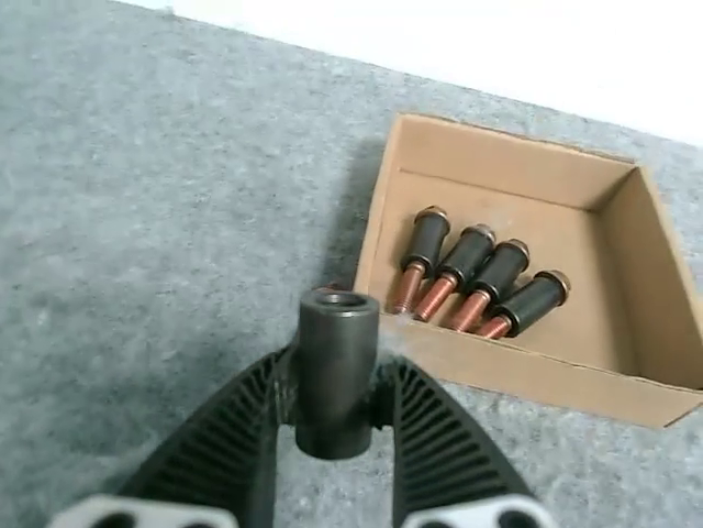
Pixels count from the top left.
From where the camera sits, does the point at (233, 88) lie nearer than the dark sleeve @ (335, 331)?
nope
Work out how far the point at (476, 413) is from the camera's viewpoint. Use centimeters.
Roughly 21.6 centimeters.
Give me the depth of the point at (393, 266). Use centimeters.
About 26.6 centimeters from the camera.
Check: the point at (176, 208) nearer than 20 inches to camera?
yep
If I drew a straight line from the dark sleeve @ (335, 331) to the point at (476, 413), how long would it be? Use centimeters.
About 13.7 centimeters.
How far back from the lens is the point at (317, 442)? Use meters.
The point at (317, 442) sits about 0.109 meters away.
